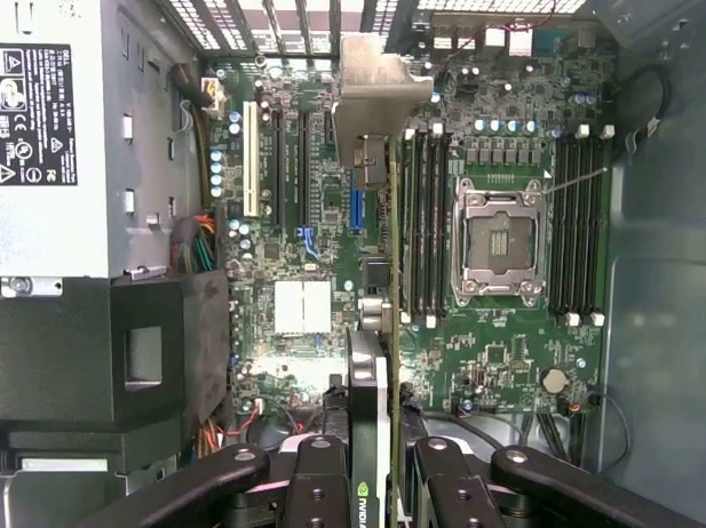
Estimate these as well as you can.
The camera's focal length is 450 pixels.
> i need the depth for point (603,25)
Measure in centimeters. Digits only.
33.1
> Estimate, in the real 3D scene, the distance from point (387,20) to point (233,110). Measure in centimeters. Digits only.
13.5
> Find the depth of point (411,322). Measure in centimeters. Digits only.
35.8
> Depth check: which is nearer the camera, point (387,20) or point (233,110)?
point (387,20)
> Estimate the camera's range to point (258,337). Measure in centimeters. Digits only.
36.3
